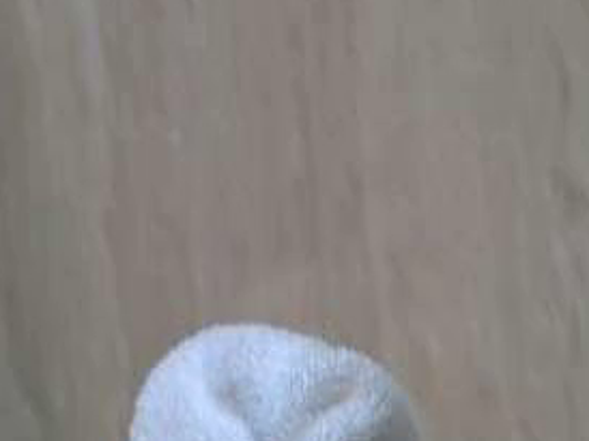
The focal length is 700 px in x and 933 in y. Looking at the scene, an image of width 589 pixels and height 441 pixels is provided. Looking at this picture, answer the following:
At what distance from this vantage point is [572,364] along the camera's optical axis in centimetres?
31.8

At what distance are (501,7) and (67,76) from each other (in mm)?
206

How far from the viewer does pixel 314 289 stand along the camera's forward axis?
330mm

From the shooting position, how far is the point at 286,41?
1.077ft

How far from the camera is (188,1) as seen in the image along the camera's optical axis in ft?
1.09

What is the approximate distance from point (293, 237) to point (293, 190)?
0.055 feet

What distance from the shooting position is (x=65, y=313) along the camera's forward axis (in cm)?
34.4

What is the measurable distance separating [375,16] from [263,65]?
0.05m

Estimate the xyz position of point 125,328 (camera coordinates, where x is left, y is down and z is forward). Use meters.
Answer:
(0.084, 0.040, 0.341)

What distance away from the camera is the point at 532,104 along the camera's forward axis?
317mm

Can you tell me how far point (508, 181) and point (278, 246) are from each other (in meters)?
0.11

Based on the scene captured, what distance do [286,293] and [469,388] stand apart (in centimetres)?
9.2

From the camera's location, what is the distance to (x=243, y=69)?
13.02 inches

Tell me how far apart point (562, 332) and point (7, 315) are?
27.0 centimetres

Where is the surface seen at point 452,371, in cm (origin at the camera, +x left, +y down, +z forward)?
(-7.4, 5.3, 32.4)

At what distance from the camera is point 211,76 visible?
13.09 inches

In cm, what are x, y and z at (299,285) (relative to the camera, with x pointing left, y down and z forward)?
(-0.2, 2.3, 33.1)

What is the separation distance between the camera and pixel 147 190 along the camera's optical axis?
33.7 cm
